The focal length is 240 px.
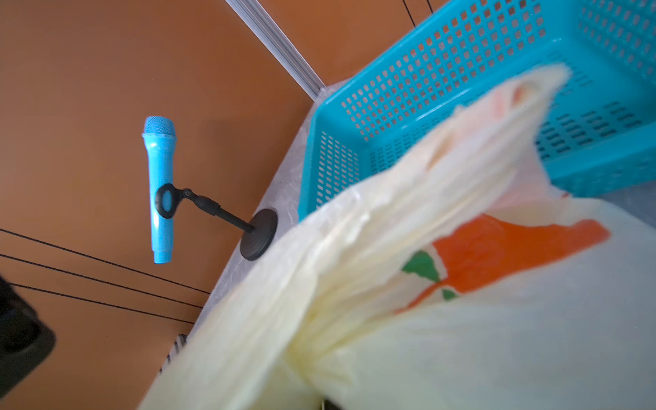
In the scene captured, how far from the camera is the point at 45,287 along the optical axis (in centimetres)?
42.3

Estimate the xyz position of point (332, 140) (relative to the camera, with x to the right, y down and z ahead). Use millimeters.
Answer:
(6, -99, 385)

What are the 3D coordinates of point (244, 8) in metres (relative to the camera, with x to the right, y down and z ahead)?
(-0.207, -0.451, 0.563)

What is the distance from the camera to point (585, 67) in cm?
25.2

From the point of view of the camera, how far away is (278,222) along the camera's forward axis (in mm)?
517

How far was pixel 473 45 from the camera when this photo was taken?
305 mm

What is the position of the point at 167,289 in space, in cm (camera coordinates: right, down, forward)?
(-37.4, 18.2, 54.4)

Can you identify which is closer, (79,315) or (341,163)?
(341,163)

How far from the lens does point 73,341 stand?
456 mm

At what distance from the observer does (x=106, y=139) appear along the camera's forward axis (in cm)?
44.7

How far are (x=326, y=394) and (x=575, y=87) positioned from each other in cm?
35.4

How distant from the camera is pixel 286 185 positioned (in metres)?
0.569

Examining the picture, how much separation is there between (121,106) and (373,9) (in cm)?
53.2

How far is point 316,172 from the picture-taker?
1.072 ft

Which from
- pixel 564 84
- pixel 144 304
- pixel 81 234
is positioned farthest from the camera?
pixel 144 304

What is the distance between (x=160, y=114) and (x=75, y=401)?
0.568 m

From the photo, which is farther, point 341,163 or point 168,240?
point 168,240

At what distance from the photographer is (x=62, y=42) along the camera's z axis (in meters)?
0.394

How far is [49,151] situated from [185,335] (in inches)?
17.59

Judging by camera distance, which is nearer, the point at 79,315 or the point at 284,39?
the point at 79,315

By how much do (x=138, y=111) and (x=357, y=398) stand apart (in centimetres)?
61.3

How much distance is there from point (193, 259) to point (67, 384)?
29.7cm

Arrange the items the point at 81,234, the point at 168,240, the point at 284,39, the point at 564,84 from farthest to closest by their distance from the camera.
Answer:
the point at 284,39 → the point at 81,234 → the point at 168,240 → the point at 564,84
